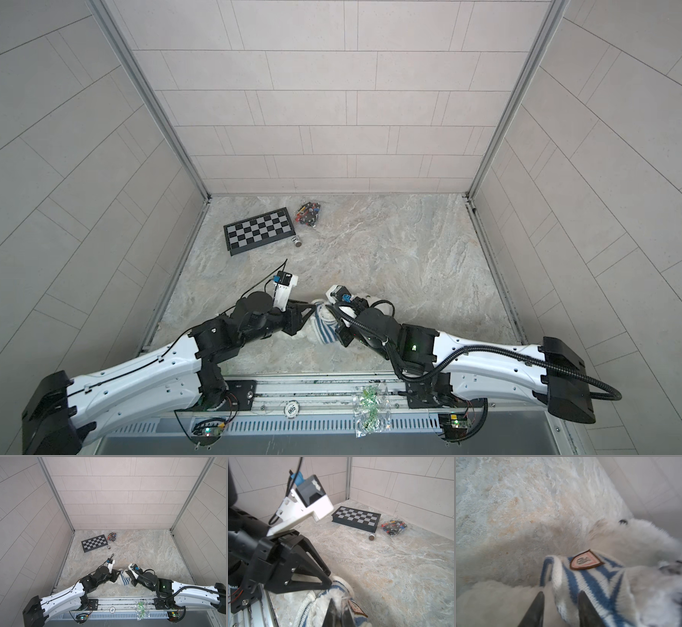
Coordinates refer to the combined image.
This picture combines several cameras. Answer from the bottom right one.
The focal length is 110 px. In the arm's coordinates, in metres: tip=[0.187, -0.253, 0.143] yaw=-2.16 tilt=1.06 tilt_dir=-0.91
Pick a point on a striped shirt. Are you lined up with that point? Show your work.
Striped shirt: at (590, 581)
Spot straight below the gripper: (559, 597)
Offset right in the picture ≈ 0.024 m
Offset up in the picture ≈ 0.011 m
Picture right, in the arm's axes = (cos(yaw), sin(yaw)) = (cos(-2.16), sin(-2.16)) = (-0.556, -0.831)
Picture up, in the arm's axes = (-sin(yaw), cos(yaw)) = (0.831, -0.556)
Move = offset right · picture right + offset up · picture up = 0.024 · (-0.556, -0.831) + 0.011 · (0.831, -0.556) = (-0.004, -0.026) m
Goal = tip + move = (0.187, -0.253) + (-0.004, -0.026) = (0.183, -0.279) m
Distance to move = √((-0.004)² + (-0.026)²) = 0.026 m
Lined up (within 0.02 m)? 0.026 ≥ 0.02, so no
